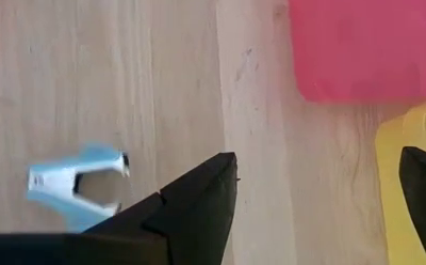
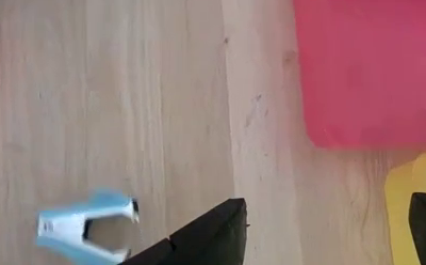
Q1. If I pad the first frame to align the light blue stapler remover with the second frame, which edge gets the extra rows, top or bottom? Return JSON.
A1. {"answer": "top"}

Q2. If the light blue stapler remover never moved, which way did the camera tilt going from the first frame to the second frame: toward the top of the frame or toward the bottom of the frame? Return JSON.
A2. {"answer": "toward the top of the frame"}

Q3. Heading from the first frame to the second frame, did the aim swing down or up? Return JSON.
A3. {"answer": "up"}

